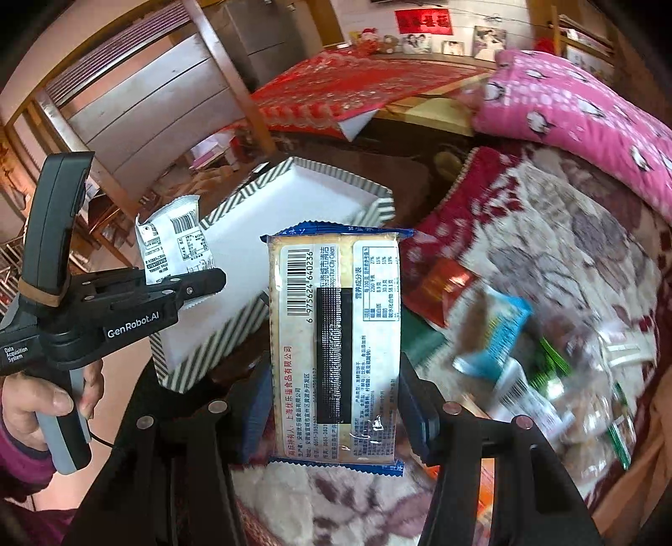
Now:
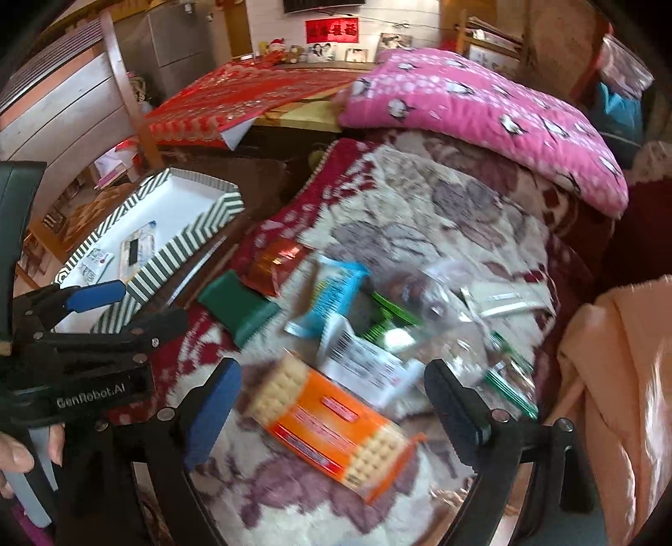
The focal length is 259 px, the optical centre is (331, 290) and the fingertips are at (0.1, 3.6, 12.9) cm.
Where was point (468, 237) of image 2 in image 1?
[602, 276]
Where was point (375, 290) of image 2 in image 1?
[542, 336]
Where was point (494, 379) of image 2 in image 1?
[613, 431]
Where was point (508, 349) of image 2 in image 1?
[625, 402]
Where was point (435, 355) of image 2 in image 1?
[582, 407]
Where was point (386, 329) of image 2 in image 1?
[550, 378]
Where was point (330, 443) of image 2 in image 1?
[484, 485]
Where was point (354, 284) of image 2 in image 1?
[521, 324]
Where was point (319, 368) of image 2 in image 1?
[488, 412]
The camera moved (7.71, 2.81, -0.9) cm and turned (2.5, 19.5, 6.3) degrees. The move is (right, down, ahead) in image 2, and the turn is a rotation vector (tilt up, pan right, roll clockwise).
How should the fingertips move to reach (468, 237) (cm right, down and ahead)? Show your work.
In image 1: (602, 276)
Lens distortion: too large to triangulate
Depth by eye ≈ 29.2 cm
Right of the camera ≈ 17.6 cm
Down from the camera ≈ -6.7 cm
From the fingertips = (right, down, depth) − fingertips = (17.6, -6.7, 29.2) − (0.1, 3.6, 12.9) = (17.5, -10.3, 16.3) cm
Between the fingers? no
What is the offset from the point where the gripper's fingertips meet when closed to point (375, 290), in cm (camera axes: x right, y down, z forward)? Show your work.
In image 1: (542, 336)
Lens distortion: too large to triangulate
Depth by eye ≈ 21.1 cm
Right of the camera = (x − centre x) × depth / focal length = (375 − 331) × 21.1 / 259 = 3.6 cm
Down from the camera = (y − centre y) × depth / focal length = (290 − 290) × 21.1 / 259 = 0.0 cm
From the fingertips = (right, down, depth) − fingertips = (3.6, 0.0, 21.1) − (0.1, 3.6, 12.9) = (3.5, -3.6, 8.2) cm
Between the fingers? no
